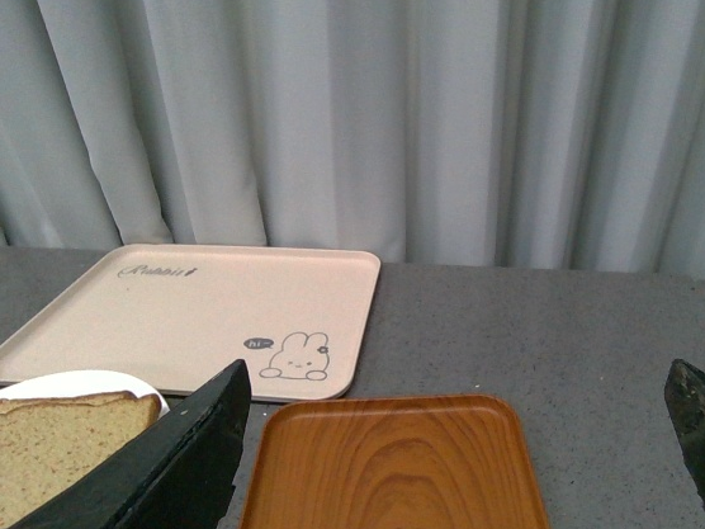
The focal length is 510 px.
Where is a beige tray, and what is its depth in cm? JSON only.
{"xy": [161, 315], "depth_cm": 58.7}
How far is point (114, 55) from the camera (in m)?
0.561
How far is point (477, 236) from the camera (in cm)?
65.4
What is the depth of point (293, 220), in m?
0.664
